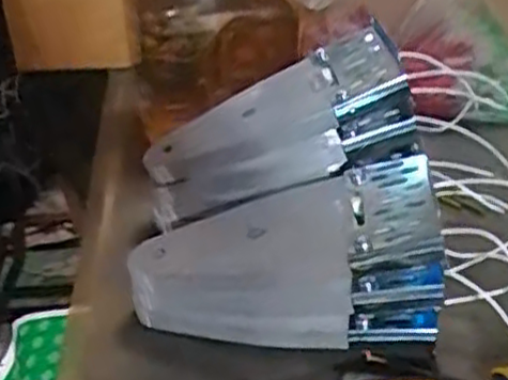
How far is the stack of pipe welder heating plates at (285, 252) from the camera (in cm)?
40.0
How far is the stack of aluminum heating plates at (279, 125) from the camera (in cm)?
46.9
